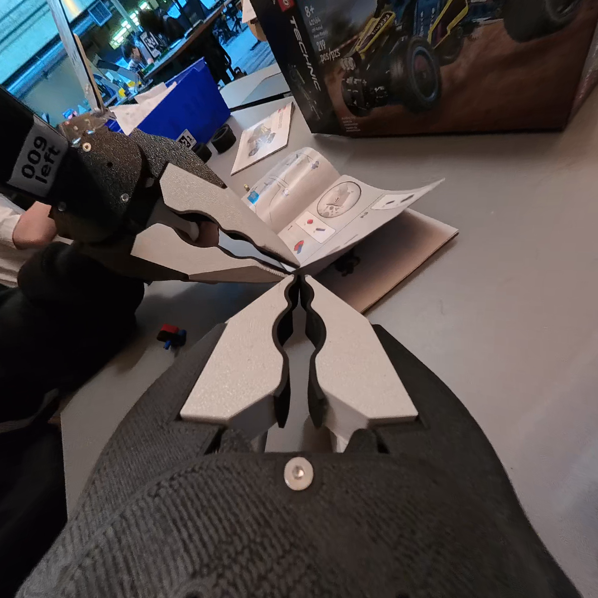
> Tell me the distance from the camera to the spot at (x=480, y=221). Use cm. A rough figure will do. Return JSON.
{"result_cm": 16}
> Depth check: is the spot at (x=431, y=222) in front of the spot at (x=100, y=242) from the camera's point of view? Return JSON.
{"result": false}
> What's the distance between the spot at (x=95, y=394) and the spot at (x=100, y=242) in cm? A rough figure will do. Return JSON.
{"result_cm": 21}
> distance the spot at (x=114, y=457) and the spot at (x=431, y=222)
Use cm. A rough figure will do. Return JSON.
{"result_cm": 21}
